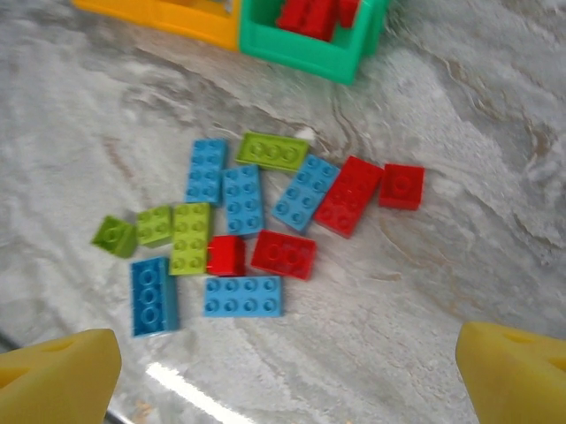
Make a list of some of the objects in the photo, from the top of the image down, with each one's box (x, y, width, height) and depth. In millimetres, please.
- green plastic bin: [240, 0, 149, 84], 301 mm
- red toy brick: [277, 0, 62, 42], 327 mm
- green toy brick: [236, 132, 73, 39], 325 mm
- blue toy brick: [185, 139, 42, 68], 320 mm
- blue toy brick: [272, 155, 67, 78], 294 mm
- red toy brick: [314, 156, 69, 82], 285 mm
- red toy brick: [379, 163, 46, 47], 277 mm
- blue toy brick: [223, 164, 41, 72], 305 mm
- green toy brick: [169, 203, 41, 73], 307 mm
- green toy brick: [137, 205, 35, 42], 309 mm
- green toy brick: [91, 216, 46, 43], 314 mm
- red toy brick: [251, 230, 66, 50], 280 mm
- red toy brick: [207, 236, 39, 40], 278 mm
- blue toy brick: [131, 257, 48, 80], 291 mm
- blue toy brick: [203, 276, 80, 41], 275 mm

